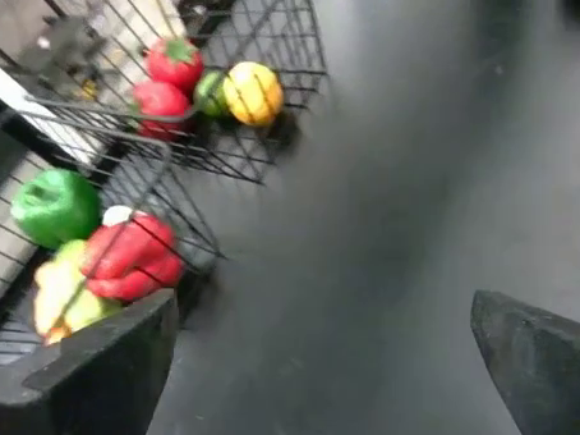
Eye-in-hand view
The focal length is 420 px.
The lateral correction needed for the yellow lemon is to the left.
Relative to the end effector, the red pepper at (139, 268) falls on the left.
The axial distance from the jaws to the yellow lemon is 33.9 cm.
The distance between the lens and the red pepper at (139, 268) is 34.0 cm.
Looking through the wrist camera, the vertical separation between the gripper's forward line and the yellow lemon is 4.9 cm up.
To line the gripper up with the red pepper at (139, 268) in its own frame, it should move 13.4 cm left and 8.7 cm down.
